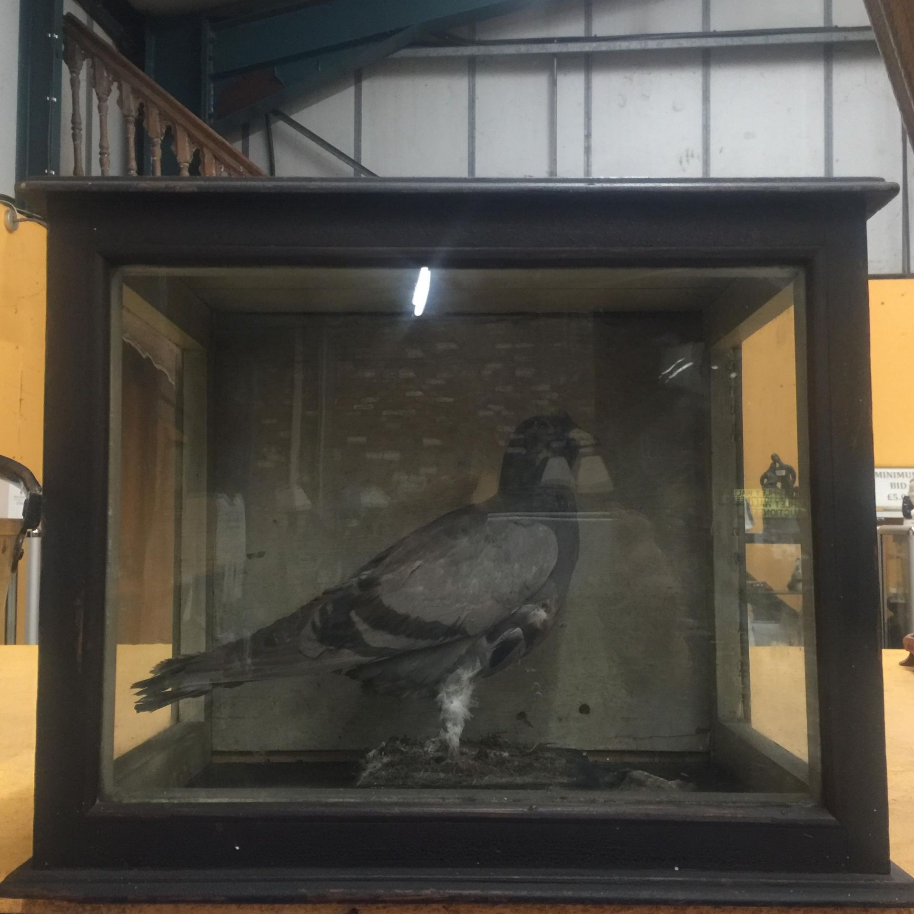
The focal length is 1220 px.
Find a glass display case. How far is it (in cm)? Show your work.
Position in the image: (461, 538)
Edge pixels: (45, 532), (870, 538)
Span in pixels = sqrt((870 - 45)^2 + (538 - 532)^2) = 825 px
Real span ≈ 48.8 cm
Depth = focal length * real span / span in pixels = 1220 * 48.8 / 825 = 72.2 cm
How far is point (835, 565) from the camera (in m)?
0.628
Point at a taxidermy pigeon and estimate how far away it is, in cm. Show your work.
Position in the image: (426, 596)
Edge pixels: (137, 709), (576, 515)
Span in pixels = sqrt((576 - 137)^2 + (709 - 515)^2) = 480 px
Real span ≈ 30.4 cm
Depth = focal length * real span / span in pixels = 1220 * 30.4 / 480 = 77.3 cm
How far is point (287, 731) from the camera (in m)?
0.806
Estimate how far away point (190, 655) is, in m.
0.735
